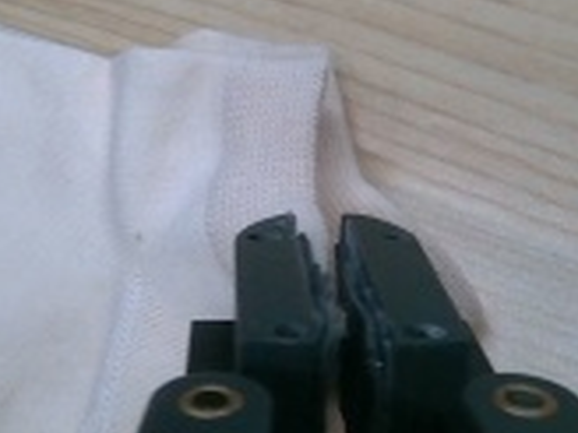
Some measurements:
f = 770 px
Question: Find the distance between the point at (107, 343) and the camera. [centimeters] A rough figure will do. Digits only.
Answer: 11

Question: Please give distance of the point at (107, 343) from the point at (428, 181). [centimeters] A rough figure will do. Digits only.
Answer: 6

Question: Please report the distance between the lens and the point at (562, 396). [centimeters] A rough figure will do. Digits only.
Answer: 7

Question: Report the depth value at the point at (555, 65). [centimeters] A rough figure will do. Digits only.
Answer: 14

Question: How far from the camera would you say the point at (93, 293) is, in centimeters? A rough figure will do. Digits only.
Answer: 12

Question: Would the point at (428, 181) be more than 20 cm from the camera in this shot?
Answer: No

